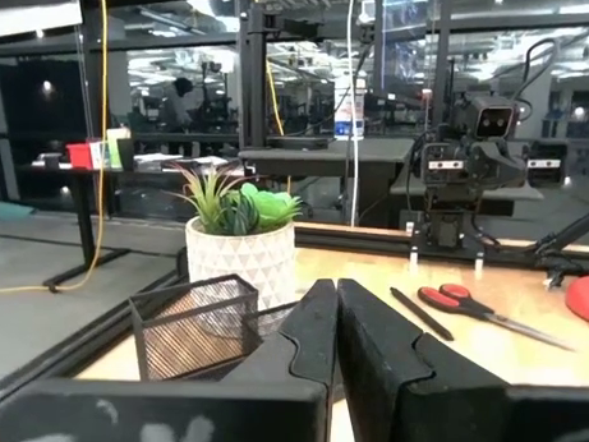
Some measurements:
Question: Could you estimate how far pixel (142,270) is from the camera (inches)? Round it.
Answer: Roughly 115 inches from the viewpoint.

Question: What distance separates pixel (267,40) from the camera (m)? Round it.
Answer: Roughly 1.17 meters from the viewpoint.

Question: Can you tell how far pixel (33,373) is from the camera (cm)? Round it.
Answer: Its depth is about 38 centimeters.

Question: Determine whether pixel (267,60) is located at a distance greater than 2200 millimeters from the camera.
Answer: no

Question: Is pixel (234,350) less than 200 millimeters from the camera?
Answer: no

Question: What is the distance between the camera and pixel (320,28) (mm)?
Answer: 1194 millimeters or so.

